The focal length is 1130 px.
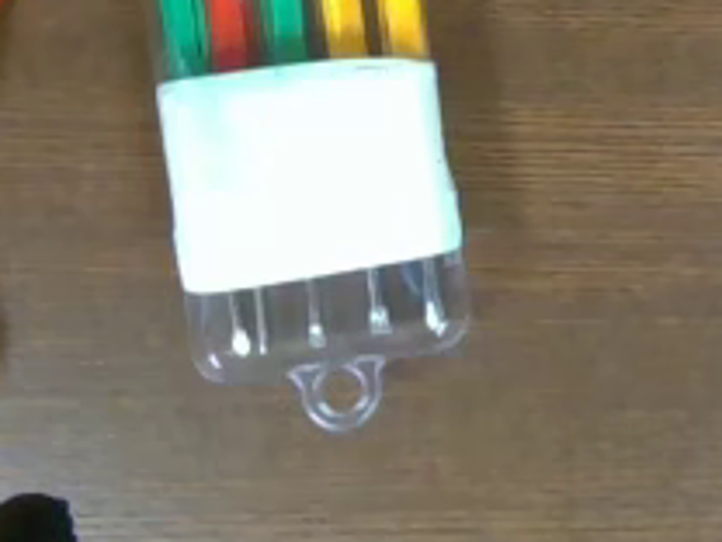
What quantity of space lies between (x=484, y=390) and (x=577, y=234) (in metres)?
0.050

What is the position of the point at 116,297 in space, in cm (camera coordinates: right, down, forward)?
(-6.5, 0.6, 32.6)

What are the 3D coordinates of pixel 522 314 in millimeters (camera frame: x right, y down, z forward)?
(45, 12, 309)

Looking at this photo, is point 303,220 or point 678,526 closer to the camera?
point 303,220

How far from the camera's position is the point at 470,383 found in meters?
0.313

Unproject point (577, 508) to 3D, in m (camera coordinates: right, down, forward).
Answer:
(0.060, 0.065, 0.312)

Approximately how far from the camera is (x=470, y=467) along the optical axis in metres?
0.316

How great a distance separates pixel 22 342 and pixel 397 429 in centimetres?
10.5

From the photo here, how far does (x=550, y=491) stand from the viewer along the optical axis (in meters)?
0.313

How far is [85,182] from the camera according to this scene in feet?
1.064

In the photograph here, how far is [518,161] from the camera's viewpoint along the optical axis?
0.305 m

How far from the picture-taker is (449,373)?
314 mm

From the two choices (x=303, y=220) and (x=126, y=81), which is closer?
(x=303, y=220)

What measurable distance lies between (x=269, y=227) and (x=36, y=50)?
89 mm

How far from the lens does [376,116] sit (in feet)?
0.930

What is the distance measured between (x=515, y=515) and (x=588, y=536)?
0.068 feet

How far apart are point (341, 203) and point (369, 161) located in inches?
0.49

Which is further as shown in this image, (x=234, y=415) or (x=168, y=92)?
(x=234, y=415)

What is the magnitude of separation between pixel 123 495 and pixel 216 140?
10.7 centimetres

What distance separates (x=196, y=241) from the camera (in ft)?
0.959

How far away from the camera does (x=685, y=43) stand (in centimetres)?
29.4
